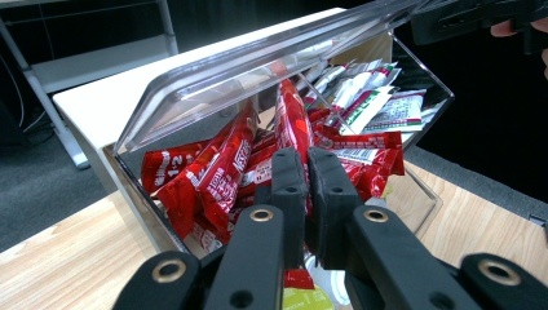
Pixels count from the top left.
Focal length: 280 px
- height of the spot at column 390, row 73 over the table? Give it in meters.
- Approximately 0.217 m
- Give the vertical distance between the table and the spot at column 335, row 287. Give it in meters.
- Approximately 0.073 m
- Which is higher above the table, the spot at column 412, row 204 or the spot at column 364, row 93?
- The spot at column 364, row 93
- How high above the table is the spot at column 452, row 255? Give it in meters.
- Approximately 0.000 m
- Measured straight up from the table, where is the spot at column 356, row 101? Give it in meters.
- Approximately 0.212 m
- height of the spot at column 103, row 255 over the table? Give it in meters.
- Approximately 0.000 m
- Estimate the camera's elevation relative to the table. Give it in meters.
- Approximately 0.314 m
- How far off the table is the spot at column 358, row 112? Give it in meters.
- Approximately 0.211 m
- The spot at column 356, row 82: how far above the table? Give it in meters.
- Approximately 0.224 m
